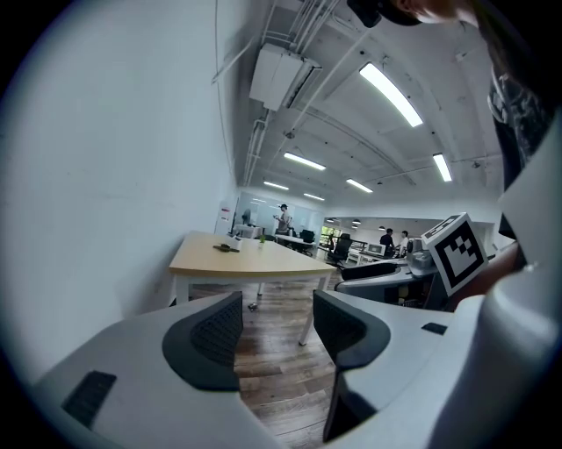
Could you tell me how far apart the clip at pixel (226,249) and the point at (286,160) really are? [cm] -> I get 500.0 centimetres.
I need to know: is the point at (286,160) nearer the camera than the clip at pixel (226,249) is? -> Nope
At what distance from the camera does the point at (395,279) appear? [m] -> The point at (395,279) sits about 0.122 metres away.
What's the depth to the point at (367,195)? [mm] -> Approximately 5169 millimetres.
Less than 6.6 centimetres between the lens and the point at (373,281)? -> Nope
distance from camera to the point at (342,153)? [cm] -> Estimated at 374.3 centimetres.
